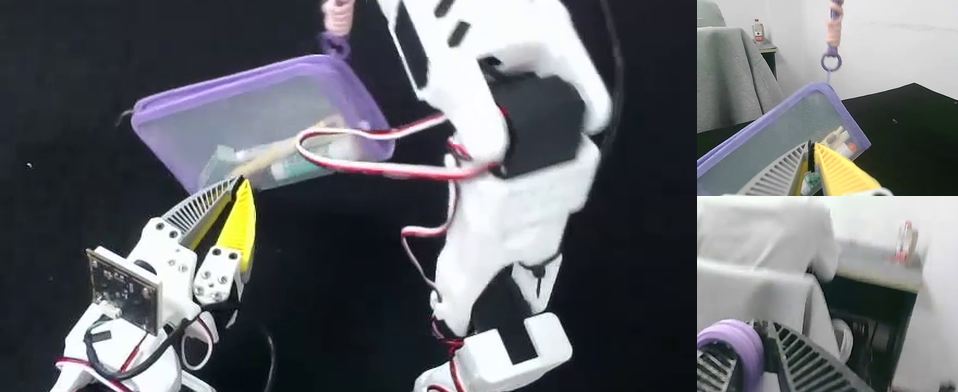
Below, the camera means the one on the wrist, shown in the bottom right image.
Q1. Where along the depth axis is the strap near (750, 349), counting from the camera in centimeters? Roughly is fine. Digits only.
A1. 12

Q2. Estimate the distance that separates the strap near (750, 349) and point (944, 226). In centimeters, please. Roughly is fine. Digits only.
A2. 169

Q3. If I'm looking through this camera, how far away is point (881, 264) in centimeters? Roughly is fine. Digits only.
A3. 171

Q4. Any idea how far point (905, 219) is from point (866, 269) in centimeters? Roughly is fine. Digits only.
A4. 42

